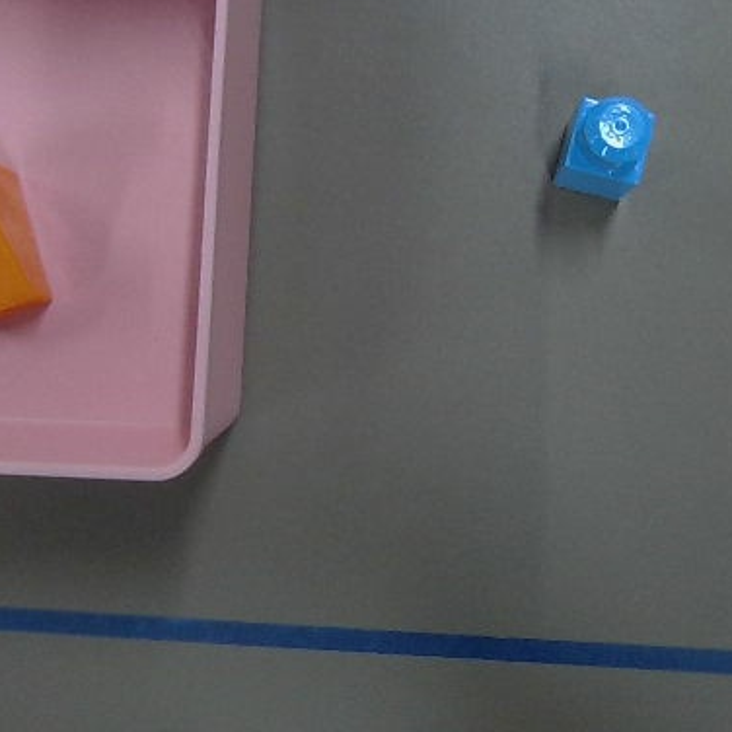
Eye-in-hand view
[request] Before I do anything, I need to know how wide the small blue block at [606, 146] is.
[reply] The physical width of the small blue block at [606, 146] comes out to 3.3 centimeters.
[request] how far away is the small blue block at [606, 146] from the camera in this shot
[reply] In this image, the depth of the small blue block at [606, 146] is roughly 35.3 centimeters.
